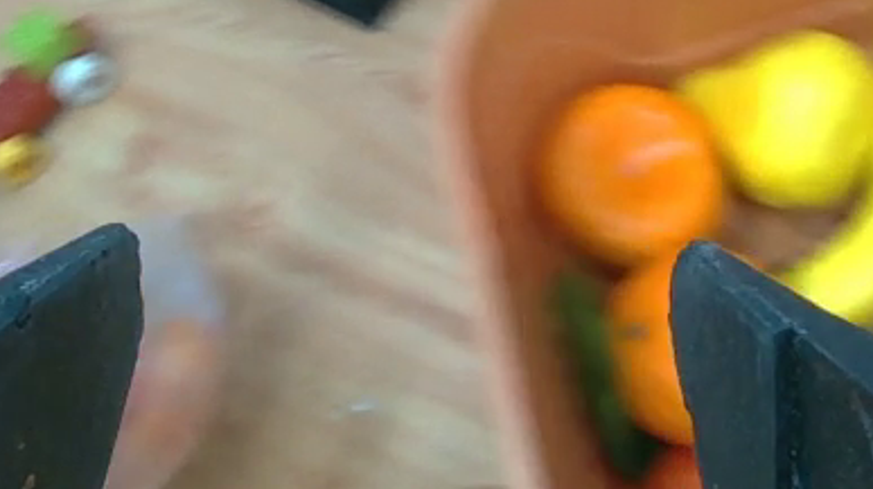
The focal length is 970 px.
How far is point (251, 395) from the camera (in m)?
0.484
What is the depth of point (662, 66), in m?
0.435
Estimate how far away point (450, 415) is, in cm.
45.5
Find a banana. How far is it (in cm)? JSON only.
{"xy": [867, 271], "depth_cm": 37.7}
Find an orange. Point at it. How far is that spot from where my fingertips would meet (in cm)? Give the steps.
Where the fingertips would meet: pixel (402, 254), depth ≈ 14.9 cm
Orange: pixel (628, 170), depth ≈ 40.0 cm
Forward = object depth - fingertip depth = 40.0 - 14.9 = 25.1 cm
Right of the fingertips ≈ 8.3 cm
Down from the fingertips ≈ -0.4 cm
Distance = √(forward² + right² + down²) = √(25.1² + 8.3² + (-0.4)²) = 26.4 cm
